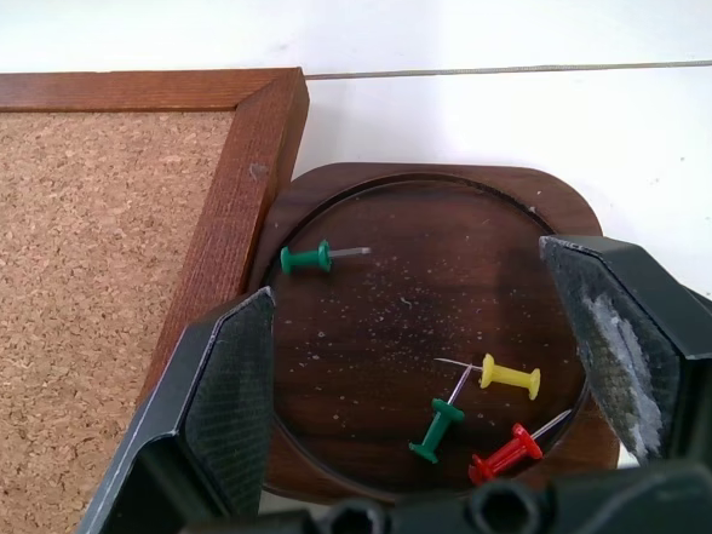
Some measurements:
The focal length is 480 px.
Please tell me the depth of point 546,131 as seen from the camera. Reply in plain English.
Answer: Point 546,131 appears at a camera distance of 16.6cm.
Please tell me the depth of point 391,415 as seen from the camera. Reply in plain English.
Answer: Point 391,415 appears at a camera distance of 12.2cm.
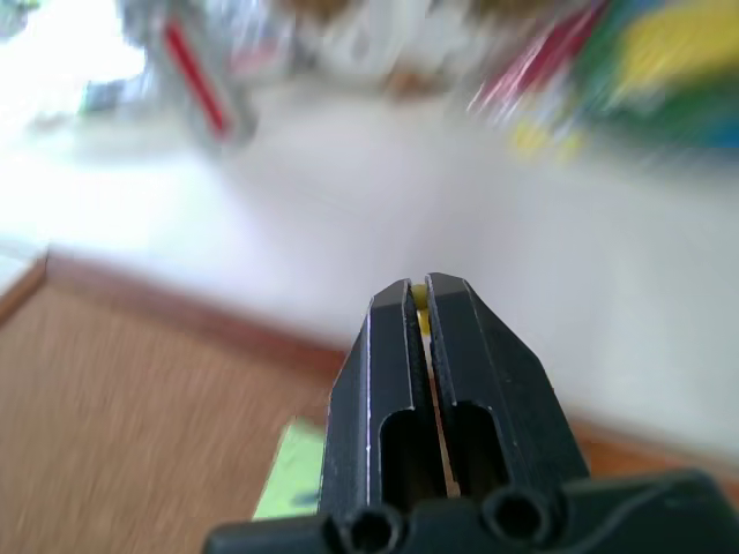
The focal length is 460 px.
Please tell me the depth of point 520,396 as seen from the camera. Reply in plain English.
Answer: Point 520,396 appears at a camera distance of 6.3cm.
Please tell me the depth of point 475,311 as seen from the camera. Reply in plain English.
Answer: Point 475,311 appears at a camera distance of 7.8cm.
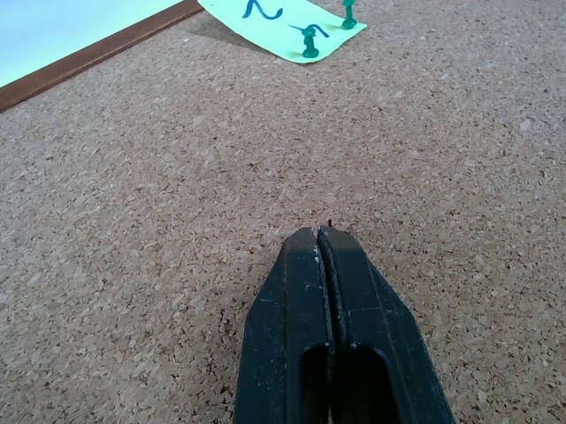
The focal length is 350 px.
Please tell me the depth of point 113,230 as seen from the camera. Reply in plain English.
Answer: Point 113,230 appears at a camera distance of 11.7cm.
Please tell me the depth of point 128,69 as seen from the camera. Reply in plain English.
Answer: Point 128,69 appears at a camera distance of 17.6cm.
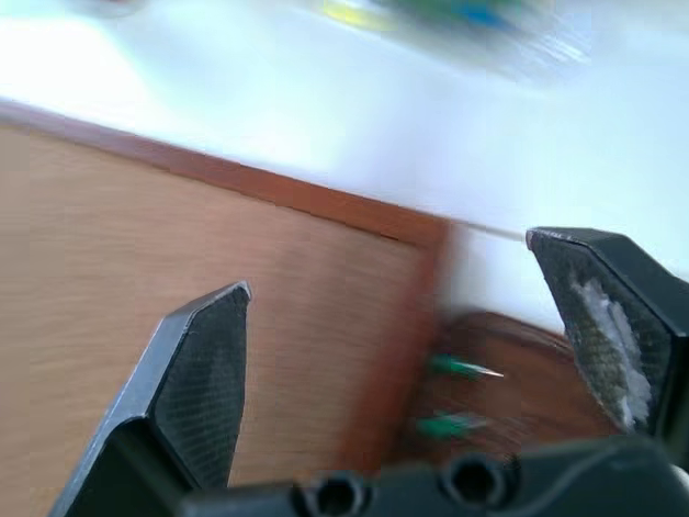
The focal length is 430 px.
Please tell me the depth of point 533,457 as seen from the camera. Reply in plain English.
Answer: Point 533,457 appears at a camera distance of 4.8cm.
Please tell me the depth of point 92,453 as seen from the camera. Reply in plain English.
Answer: Point 92,453 appears at a camera distance of 5.6cm.
